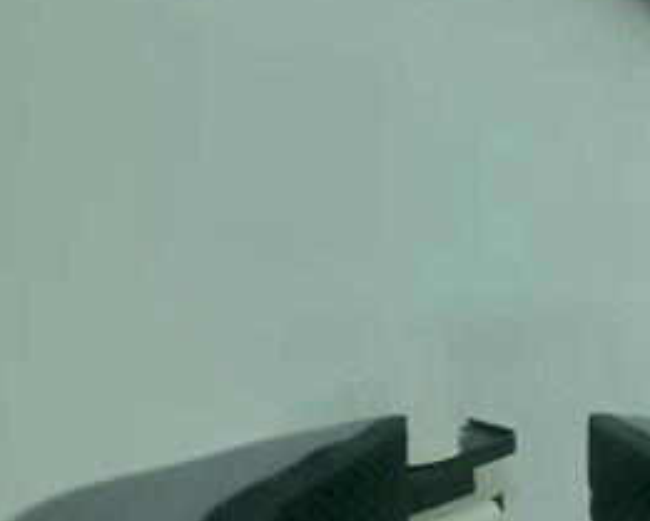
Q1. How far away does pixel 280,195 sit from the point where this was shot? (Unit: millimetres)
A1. 408 millimetres

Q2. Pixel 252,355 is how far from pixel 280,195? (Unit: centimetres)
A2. 15.8 centimetres

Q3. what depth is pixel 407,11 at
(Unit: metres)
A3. 0.509 metres

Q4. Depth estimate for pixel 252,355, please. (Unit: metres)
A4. 0.370 metres

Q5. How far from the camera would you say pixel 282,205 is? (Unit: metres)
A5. 0.406 metres

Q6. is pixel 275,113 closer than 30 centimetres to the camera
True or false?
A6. false

